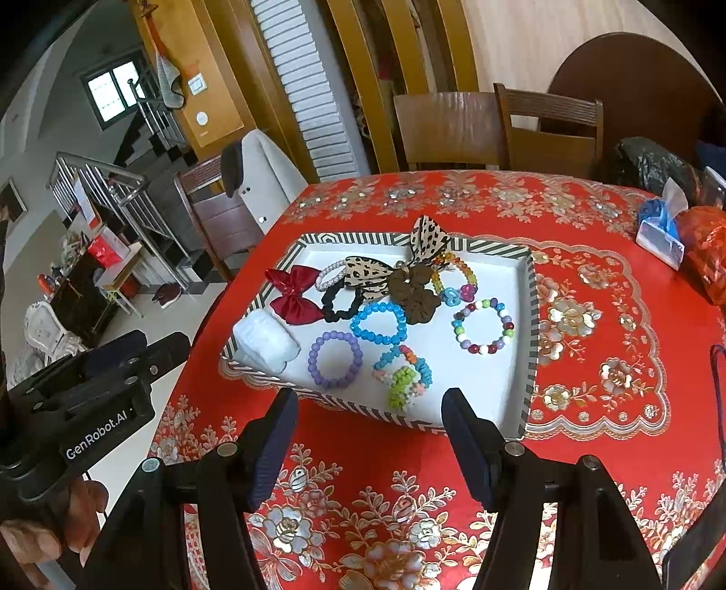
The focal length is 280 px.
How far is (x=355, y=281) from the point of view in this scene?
1.085 ft

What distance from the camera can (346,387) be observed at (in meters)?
0.27

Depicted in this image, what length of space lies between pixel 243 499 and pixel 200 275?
229.8 cm

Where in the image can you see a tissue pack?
(657, 231)

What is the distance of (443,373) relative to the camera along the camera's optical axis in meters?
0.26

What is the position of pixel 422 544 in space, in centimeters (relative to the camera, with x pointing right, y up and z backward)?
(4.6, -18.1, -17.1)

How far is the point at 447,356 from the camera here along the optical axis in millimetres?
270

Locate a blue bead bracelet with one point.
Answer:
(378, 322)

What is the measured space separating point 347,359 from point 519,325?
0.619 feet

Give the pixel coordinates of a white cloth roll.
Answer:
(268, 340)

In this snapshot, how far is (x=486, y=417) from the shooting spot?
0.22 metres

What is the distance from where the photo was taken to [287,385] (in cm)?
25.8

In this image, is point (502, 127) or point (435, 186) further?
point (502, 127)

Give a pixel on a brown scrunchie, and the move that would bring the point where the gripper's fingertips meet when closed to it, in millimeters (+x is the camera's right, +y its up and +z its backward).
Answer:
(414, 295), offset (52, 66, -173)

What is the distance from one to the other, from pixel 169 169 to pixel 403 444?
3.57 meters

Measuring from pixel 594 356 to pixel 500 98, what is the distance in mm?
787

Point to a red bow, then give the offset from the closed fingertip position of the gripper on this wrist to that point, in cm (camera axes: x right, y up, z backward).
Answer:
[292,295], offset (-9.4, 7.1, -21.6)

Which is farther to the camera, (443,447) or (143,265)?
(143,265)

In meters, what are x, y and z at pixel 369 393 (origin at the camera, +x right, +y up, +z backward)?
(0.003, -0.069, -0.265)

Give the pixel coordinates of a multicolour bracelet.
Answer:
[483,326]

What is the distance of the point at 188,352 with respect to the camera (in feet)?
0.47

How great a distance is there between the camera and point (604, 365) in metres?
0.21

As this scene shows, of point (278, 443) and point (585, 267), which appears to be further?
point (585, 267)
